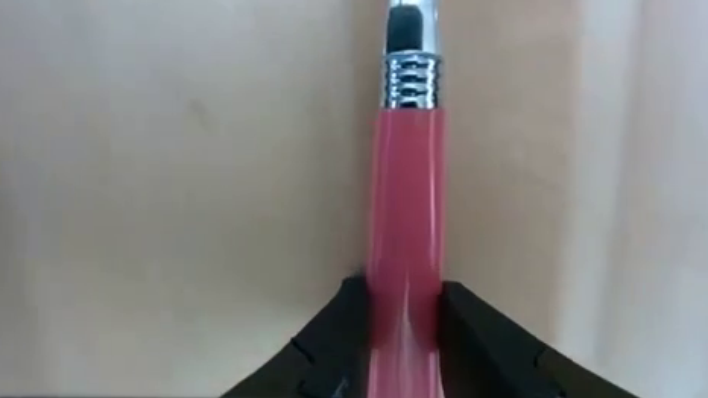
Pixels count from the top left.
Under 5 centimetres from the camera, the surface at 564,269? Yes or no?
No

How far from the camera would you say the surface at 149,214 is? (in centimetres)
8.5 centimetres

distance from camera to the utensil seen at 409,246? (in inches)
3.6 inches

